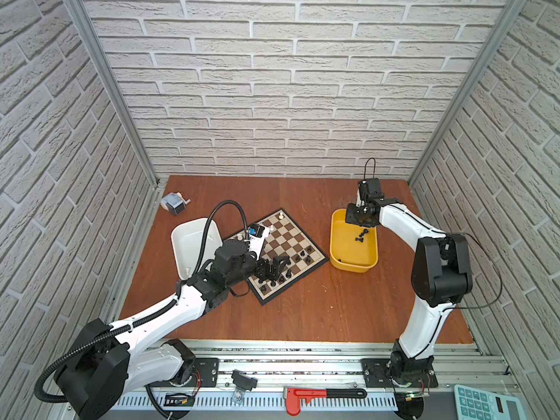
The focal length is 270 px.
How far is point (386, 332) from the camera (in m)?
0.838
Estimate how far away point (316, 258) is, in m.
0.979
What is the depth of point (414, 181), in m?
1.259
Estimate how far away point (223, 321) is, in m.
0.849
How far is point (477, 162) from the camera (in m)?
0.892
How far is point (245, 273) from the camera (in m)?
0.689
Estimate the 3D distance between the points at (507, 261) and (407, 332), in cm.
39.6
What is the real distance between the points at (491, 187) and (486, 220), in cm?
10.4
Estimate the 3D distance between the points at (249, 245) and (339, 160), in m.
0.700
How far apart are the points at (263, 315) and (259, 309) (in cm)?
2.2
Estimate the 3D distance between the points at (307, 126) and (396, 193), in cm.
52.1
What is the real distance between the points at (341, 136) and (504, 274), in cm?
70.6
